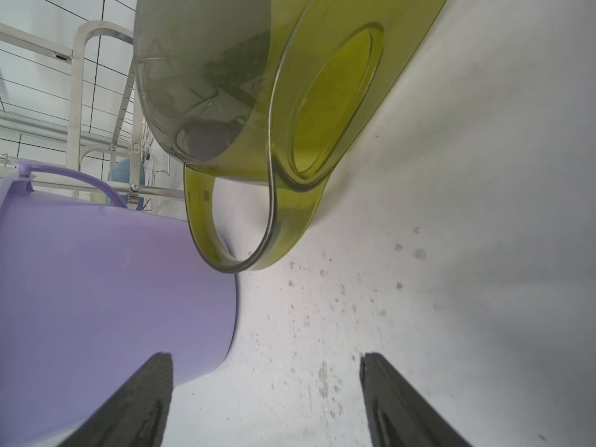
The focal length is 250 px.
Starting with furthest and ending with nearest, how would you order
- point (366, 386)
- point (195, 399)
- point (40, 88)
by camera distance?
point (40, 88)
point (195, 399)
point (366, 386)

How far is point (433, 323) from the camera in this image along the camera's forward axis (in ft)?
0.41

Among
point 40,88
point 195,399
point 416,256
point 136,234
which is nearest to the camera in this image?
point 416,256

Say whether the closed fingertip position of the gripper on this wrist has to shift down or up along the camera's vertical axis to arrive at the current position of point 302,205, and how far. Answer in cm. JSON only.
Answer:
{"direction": "up", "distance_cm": 6.0}

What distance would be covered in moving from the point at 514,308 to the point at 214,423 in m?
0.29

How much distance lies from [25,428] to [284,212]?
0.638 ft

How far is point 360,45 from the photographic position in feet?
0.35

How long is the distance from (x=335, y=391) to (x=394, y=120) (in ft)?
0.50

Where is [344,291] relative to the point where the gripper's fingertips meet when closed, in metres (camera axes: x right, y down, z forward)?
(0.039, -0.012, 0.064)

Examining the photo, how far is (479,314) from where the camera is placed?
113 millimetres

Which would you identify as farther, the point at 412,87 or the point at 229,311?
the point at 229,311

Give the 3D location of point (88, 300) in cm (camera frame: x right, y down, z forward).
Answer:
(-13.8, 4.7, 14.8)

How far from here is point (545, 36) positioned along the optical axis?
10.6 centimetres

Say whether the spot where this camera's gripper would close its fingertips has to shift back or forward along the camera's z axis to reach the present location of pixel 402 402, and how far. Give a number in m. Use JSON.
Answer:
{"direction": "back", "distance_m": 0.021}

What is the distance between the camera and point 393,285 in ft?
0.45

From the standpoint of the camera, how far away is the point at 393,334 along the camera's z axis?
0.446ft

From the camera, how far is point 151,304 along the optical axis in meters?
0.18

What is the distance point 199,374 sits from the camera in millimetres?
237

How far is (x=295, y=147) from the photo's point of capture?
12.3 cm

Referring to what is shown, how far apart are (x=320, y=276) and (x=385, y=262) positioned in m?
0.05

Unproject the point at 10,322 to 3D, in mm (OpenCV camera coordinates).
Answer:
(-157, 50, 117)

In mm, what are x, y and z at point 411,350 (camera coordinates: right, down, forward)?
(54, 57, 129)

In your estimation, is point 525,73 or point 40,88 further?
point 40,88

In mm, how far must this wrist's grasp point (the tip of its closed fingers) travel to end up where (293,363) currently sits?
100

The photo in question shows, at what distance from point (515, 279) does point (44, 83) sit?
0.80m

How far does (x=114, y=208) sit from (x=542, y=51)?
275 millimetres

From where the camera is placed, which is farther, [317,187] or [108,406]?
[317,187]
